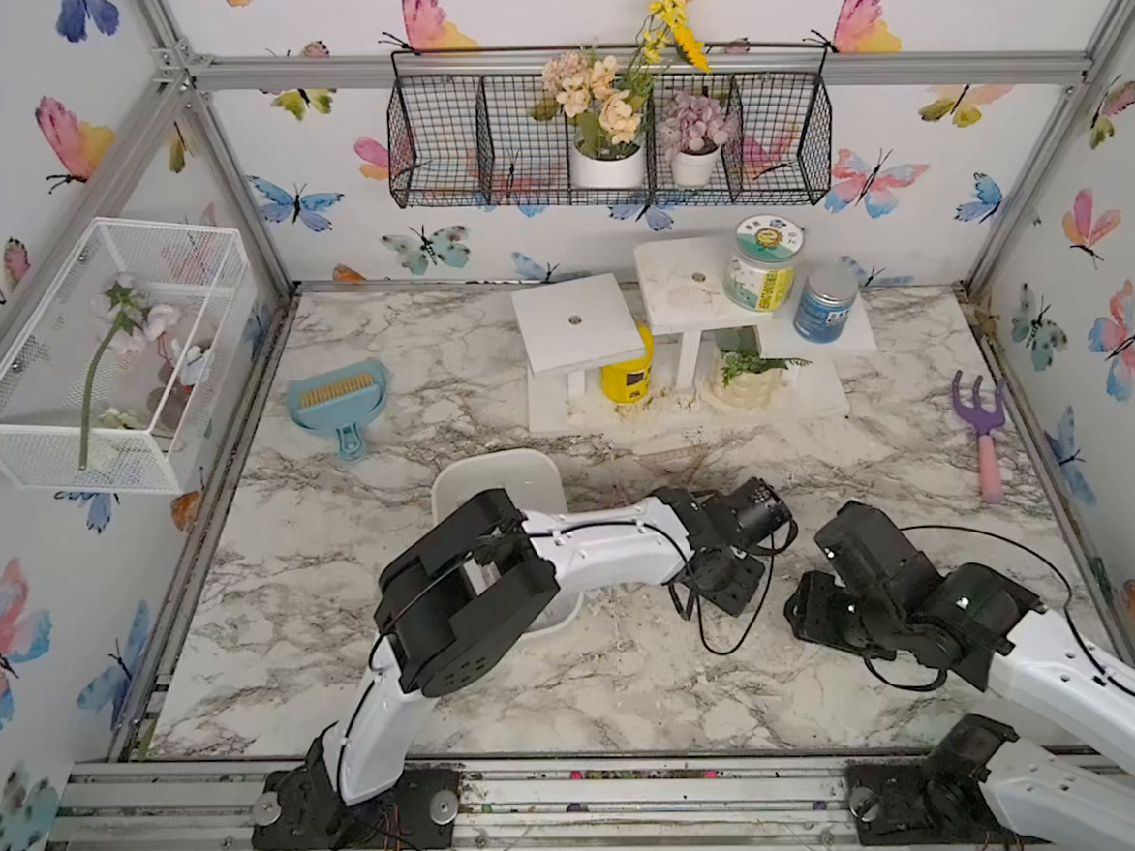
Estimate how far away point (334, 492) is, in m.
0.993
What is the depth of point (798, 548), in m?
0.940
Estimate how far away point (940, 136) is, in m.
1.039
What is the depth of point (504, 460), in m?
0.951
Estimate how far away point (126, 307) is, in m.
0.761
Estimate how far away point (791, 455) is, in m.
1.033
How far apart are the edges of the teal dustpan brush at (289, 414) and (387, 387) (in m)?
0.143
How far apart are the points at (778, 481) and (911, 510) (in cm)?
17.8
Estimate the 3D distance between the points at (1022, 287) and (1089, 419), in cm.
24.1
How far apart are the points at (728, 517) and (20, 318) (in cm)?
68.1
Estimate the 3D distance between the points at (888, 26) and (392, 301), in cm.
83.9
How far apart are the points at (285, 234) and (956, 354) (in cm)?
109.0
